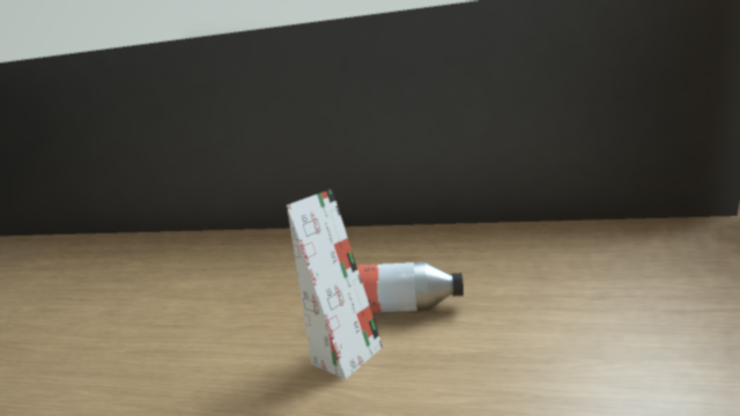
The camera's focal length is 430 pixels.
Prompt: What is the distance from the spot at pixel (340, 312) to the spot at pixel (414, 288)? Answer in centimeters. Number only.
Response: 11.7

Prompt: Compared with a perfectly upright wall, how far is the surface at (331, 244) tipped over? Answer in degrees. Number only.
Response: 15

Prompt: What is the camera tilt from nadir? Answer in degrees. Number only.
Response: 74

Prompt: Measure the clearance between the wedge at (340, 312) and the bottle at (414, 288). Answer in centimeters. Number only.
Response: 2.8

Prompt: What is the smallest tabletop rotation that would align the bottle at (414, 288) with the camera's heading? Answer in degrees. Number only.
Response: 83

